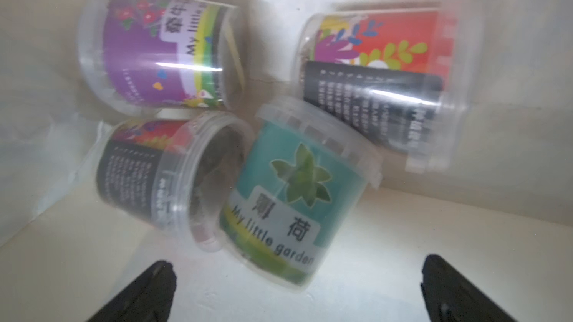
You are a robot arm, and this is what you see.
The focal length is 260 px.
**In this photo, with respect to the dark-labelled jar located at [154, 169], does the red-labelled jar located at [377, 73] appear left or right?**
right

**Considering only the image's vertical axis, to reach the purple-labelled jar located at [162, 52], which way does the dark-labelled jar located at [154, 169] need to move?**
up

**camera fixed. does the purple-labelled jar located at [162, 52] move left or right to get centred horizontally?**
right

**To head to the dark-labelled jar located at [154, 169], should the red-labelled jar located at [377, 73] move down or up in the image?**
down

**Picture the gripper moving 2.5 inches forward the way it points: would its fingertips end up short of the dark-labelled jar located at [154, 169]? (yes/no)**
no

